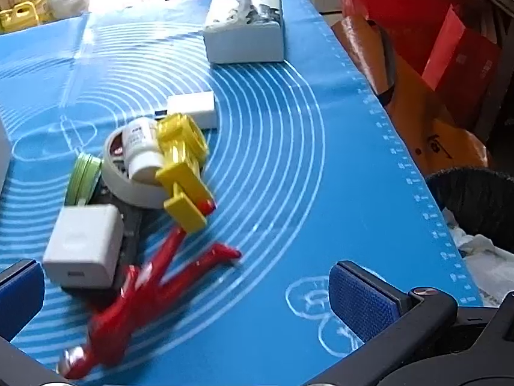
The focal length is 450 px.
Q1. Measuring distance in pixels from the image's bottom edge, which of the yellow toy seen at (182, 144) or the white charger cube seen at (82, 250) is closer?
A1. the white charger cube

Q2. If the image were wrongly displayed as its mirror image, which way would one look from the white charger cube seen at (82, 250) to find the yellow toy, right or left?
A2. left

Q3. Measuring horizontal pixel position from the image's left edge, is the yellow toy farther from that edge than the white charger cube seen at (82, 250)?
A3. yes

